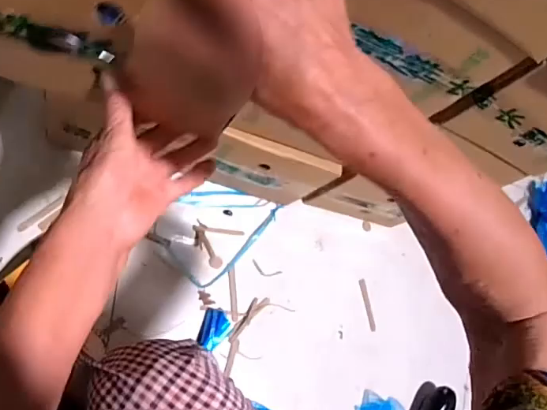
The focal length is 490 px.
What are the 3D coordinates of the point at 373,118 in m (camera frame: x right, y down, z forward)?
(0.054, -0.044, 0.248)

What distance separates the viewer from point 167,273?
0.743m

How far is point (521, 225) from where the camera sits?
11.16 inches

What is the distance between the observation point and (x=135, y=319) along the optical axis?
0.702 m

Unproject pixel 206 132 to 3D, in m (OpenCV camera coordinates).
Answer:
(-0.055, -0.061, 0.403)

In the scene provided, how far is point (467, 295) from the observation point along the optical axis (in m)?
0.300

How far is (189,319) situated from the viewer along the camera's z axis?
0.736m

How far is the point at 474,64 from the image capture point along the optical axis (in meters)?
0.448

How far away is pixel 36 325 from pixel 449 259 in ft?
0.869

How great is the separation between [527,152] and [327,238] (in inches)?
16.74

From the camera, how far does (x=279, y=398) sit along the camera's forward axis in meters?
0.784

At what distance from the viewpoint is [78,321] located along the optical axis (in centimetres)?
29.2

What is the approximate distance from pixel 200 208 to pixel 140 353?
0.505 meters

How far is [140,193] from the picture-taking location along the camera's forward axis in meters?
0.349

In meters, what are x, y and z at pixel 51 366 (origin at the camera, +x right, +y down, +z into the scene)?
(-0.137, 0.104, 0.272)
